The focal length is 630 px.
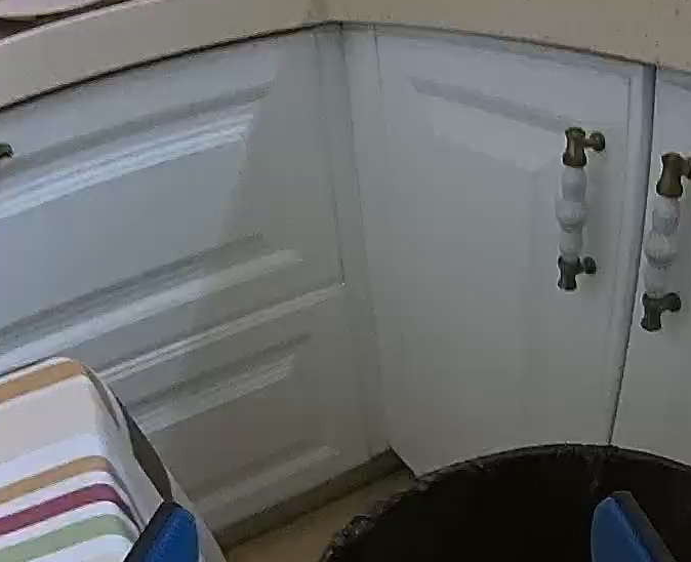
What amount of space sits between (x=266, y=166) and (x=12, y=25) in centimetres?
31.2

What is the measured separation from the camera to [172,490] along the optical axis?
40.8 cm

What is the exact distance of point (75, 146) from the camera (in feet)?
1.845

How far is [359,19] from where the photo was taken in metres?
0.563

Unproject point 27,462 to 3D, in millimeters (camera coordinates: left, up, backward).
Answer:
(150, -80, -258)

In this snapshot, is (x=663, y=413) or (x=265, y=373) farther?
(x=265, y=373)

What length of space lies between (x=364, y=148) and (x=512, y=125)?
0.254m

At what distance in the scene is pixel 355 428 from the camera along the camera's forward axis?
87.8 cm

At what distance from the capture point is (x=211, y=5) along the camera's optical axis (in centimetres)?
55.5

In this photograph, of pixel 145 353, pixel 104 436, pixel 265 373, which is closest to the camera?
pixel 104 436

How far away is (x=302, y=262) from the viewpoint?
0.737 metres

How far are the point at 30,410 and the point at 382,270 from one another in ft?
1.627

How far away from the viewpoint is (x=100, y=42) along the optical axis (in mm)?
521

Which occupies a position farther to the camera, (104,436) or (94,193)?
(94,193)

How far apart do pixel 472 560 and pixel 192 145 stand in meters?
0.478

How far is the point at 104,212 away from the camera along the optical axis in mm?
603

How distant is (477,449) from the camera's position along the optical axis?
26.47 inches

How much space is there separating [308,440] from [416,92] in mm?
500

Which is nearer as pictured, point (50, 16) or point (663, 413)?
point (663, 413)

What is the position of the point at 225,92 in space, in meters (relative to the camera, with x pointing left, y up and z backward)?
(0.123, 0.191, -0.611)

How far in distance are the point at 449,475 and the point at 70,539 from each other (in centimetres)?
18.5

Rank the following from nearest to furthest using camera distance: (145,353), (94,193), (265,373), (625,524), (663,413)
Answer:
(625,524) < (663,413) < (94,193) < (145,353) < (265,373)

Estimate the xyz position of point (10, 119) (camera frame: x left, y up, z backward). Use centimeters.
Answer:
(31.3, 15.7, -51.7)
